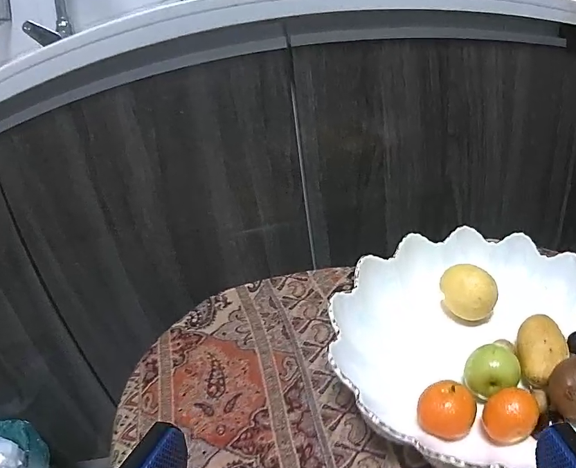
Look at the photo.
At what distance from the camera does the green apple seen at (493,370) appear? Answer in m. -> About 0.294 metres.
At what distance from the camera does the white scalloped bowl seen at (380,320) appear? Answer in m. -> About 0.385 metres.
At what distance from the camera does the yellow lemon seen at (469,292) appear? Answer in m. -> About 0.375 metres.
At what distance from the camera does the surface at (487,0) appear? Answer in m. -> About 0.432 metres.
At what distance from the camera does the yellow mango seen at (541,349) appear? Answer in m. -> About 0.307 metres.
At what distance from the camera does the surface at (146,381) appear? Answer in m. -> About 0.398 metres.
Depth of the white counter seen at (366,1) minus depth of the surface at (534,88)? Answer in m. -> About -0.089 metres.
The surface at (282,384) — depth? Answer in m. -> About 0.374 metres.
